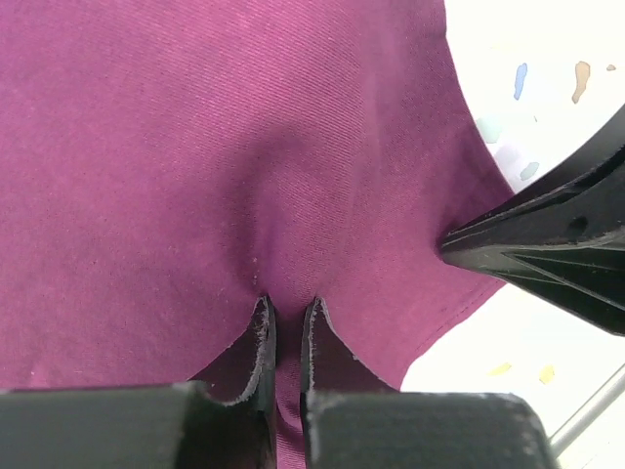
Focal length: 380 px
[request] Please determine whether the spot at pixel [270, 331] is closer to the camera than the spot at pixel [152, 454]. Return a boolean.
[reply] false
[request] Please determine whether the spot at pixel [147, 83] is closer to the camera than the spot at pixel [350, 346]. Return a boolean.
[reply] true
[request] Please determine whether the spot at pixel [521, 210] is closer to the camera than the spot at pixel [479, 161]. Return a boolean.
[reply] true
